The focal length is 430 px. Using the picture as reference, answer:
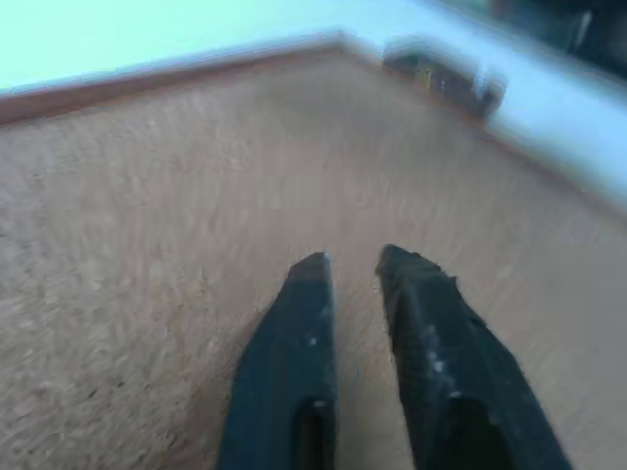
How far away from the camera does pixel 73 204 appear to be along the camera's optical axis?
125mm

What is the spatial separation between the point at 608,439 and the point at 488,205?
0.354 ft

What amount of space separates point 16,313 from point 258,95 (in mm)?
150

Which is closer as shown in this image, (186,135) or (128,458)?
(128,458)

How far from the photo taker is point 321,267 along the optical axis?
9.2 cm

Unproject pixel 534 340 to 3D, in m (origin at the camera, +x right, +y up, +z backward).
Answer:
(0.076, -0.036, -0.145)

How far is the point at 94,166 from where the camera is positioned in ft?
0.46

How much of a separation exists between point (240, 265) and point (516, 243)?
12.5cm

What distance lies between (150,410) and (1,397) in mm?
28

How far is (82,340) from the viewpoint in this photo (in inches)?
3.78

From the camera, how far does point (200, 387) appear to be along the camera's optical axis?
9.6cm

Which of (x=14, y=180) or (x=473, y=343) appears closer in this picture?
(x=473, y=343)

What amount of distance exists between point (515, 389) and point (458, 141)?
0.672ft

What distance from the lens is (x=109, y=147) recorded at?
0.15 m

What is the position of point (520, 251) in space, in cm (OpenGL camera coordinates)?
(8.9, -0.7, -18.1)

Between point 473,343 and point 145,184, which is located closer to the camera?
point 473,343

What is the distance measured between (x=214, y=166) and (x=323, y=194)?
0.04m

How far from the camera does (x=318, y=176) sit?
0.18m

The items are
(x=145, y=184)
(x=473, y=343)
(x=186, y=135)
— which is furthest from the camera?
(x=186, y=135)

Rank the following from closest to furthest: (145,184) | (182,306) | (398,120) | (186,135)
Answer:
1. (182,306)
2. (145,184)
3. (186,135)
4. (398,120)

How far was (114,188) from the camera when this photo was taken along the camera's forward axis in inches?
5.35

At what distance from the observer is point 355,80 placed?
266 millimetres

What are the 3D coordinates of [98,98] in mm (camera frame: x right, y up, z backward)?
(-85, 54, -169)
